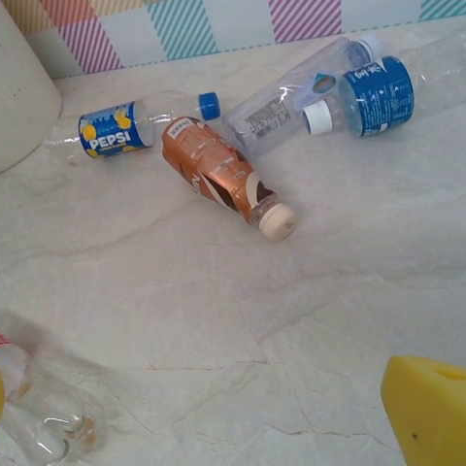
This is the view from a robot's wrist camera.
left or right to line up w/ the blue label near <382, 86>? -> right
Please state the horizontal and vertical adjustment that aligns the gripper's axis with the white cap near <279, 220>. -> 79 mm right, 64 mm down
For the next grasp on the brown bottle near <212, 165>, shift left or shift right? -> right
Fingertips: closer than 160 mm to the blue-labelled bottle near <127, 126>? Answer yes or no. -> no
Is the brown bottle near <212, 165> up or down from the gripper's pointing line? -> down
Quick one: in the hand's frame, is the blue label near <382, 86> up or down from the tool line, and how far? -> 42 mm up
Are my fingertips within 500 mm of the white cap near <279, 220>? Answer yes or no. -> yes
